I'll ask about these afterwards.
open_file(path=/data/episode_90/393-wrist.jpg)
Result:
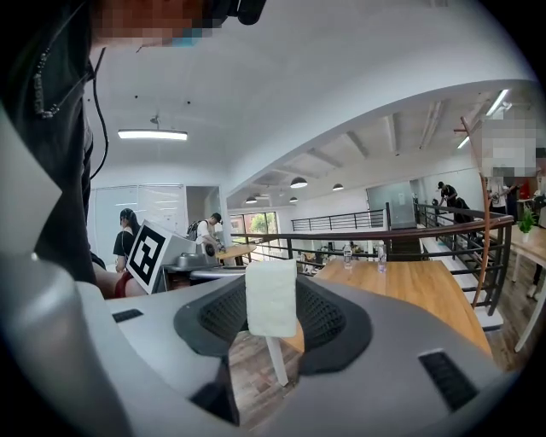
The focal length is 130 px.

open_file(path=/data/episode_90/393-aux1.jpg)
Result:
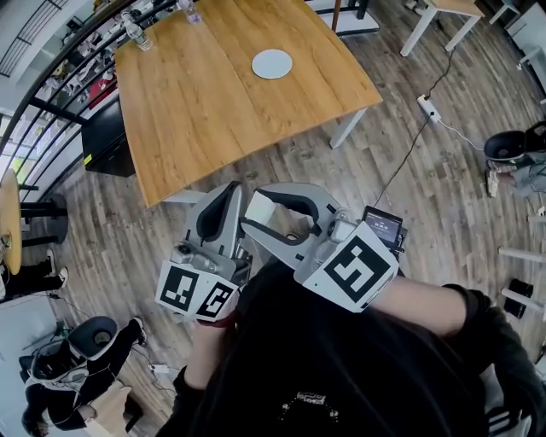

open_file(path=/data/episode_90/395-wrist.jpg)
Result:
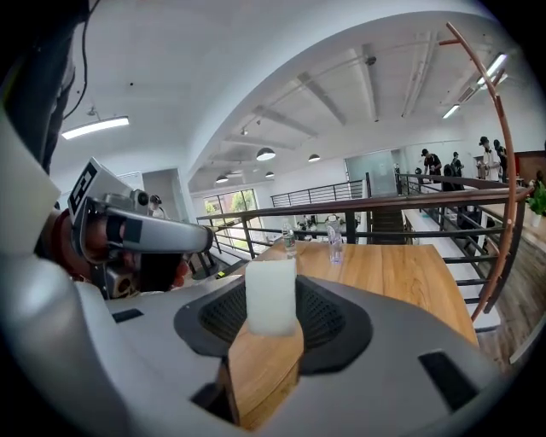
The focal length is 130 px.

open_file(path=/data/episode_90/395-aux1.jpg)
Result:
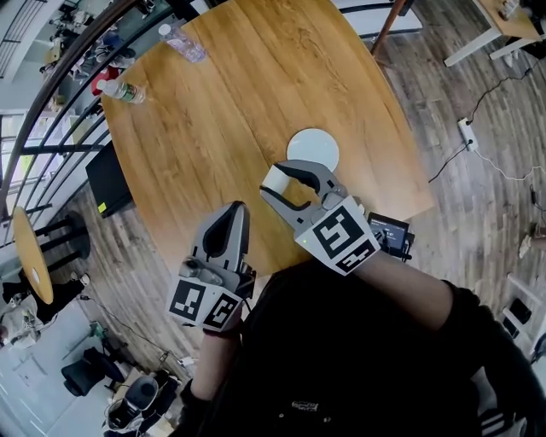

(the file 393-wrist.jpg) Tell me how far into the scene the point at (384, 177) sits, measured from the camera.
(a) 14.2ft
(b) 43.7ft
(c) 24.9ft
a

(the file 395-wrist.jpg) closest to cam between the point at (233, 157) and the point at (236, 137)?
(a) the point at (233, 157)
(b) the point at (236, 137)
b

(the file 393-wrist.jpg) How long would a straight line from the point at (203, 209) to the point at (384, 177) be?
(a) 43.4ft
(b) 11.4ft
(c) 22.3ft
c

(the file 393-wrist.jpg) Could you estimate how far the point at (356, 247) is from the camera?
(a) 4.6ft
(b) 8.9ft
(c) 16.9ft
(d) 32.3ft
c

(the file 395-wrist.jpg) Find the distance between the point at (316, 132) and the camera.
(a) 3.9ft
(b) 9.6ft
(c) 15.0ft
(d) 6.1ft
c

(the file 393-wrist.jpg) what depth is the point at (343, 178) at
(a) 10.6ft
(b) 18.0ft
b

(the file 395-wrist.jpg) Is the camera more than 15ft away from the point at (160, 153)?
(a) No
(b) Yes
a

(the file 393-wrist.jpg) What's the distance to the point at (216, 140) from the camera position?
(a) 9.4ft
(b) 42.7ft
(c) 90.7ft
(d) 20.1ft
a

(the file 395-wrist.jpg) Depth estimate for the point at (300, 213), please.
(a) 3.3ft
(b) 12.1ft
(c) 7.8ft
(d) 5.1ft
a

